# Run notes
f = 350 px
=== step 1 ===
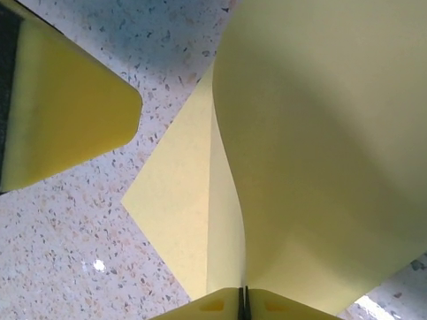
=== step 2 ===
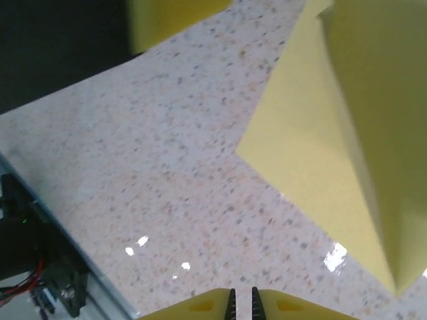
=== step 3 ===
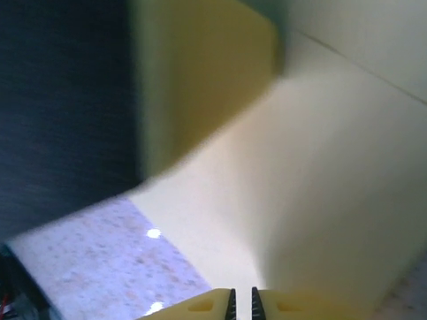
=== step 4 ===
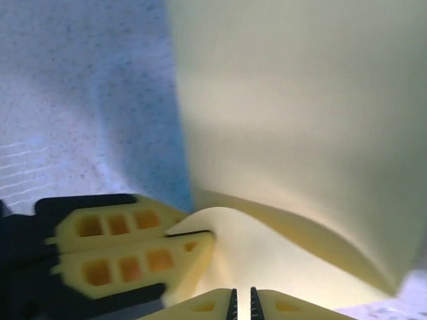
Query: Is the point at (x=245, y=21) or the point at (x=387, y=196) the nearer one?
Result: the point at (x=387, y=196)
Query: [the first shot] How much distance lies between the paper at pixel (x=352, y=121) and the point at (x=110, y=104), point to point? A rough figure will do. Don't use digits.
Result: seventy millimetres
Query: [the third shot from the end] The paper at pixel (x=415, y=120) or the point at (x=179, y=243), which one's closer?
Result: the paper at pixel (x=415, y=120)
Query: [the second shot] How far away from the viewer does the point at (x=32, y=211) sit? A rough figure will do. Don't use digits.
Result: three hundred eighty-seven millimetres
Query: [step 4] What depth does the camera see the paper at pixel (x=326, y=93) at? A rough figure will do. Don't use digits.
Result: one hundred millimetres
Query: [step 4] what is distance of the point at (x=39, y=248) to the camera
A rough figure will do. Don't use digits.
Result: one hundred twenty-four millimetres
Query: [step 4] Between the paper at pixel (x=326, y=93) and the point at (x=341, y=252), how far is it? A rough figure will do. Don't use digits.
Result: fifty millimetres
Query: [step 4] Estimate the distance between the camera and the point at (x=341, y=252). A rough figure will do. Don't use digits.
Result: one hundred eight millimetres
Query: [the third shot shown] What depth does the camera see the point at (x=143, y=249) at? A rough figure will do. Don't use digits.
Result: one hundred fifty-six millimetres
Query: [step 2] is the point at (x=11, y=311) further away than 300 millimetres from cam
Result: yes
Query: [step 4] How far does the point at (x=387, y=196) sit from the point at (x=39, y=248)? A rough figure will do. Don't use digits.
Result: one hundred sixteen millimetres
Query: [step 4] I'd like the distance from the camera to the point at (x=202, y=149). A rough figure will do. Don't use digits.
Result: one hundred fifty-one millimetres
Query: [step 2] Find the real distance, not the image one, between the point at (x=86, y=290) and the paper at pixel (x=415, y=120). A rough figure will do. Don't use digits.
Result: three hundred twenty-five millimetres
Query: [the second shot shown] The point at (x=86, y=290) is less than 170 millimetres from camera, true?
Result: no
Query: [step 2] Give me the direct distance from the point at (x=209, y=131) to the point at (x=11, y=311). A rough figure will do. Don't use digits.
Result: five hundred fifteen millimetres
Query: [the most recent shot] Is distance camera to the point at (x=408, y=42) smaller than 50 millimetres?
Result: no
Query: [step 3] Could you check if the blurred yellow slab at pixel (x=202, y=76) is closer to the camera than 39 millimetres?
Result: no
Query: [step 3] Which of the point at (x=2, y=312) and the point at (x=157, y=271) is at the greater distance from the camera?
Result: the point at (x=2, y=312)
